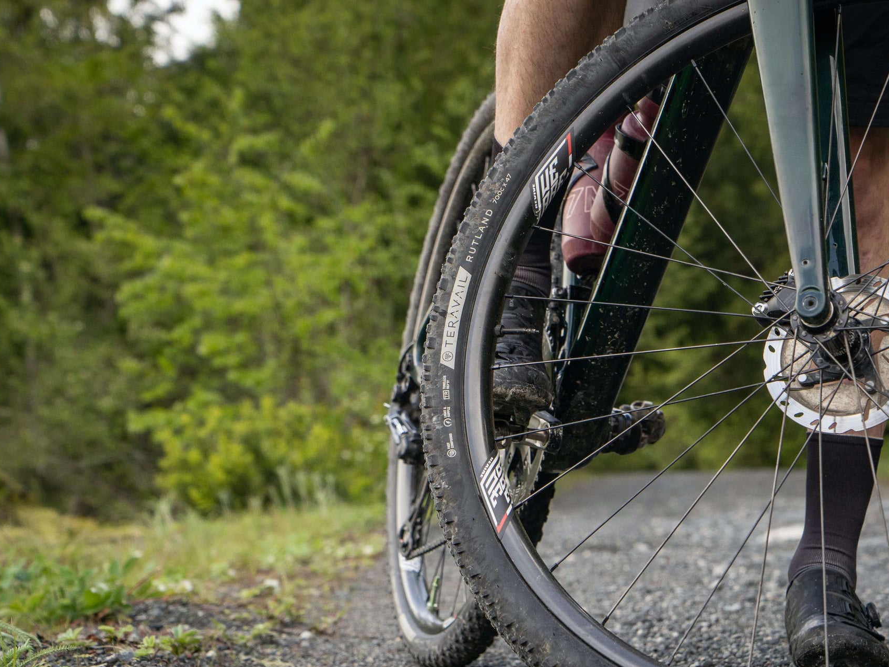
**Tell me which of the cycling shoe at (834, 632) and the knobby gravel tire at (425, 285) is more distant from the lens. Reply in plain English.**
The knobby gravel tire is deeper.

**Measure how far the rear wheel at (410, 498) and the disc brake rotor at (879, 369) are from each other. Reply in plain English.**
Roughly 71.5 cm.

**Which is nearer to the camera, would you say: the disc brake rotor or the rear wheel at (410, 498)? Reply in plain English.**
That would be the disc brake rotor.

